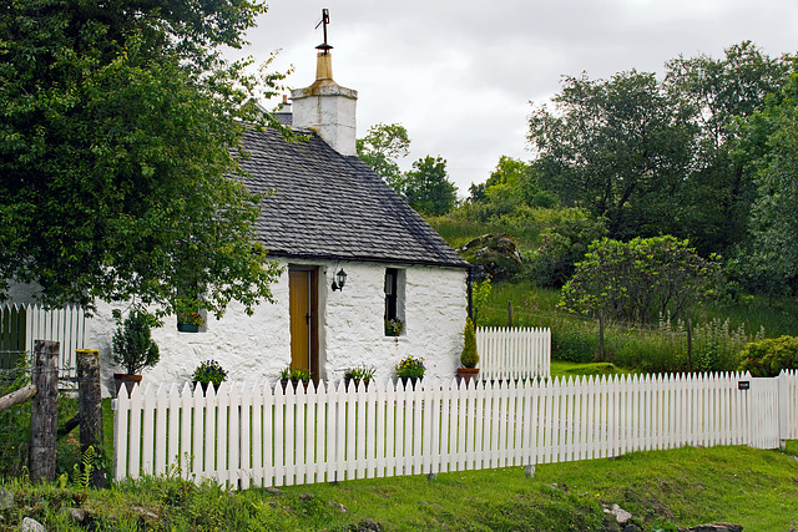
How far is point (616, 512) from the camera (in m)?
8.75
